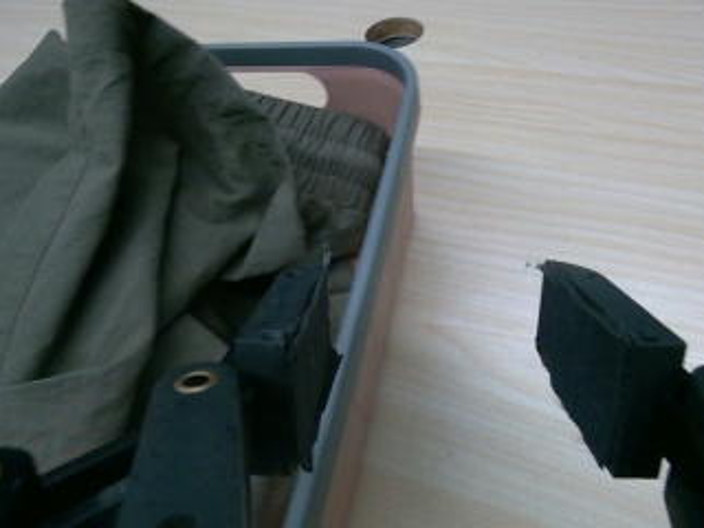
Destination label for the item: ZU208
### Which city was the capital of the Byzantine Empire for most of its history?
Constantinople was the capital of the Byzantine Empire for most of its history.

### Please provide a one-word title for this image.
Gripper

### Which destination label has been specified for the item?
The specified destination label is ZU208.

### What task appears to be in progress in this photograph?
A gripper appears to be positioned around the side of a container, possibly in order to grasp it.

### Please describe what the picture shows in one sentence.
The picture shows the two dark jaws of a gripper on either side of the wall of a pinkish container with a grey rim, which holds dark greenish-grey fabric and rests on a light wood-grain surface.

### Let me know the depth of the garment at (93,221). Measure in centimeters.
The depth is 15.5 cm.

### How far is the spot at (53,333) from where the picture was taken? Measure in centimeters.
14.7 cm or so.

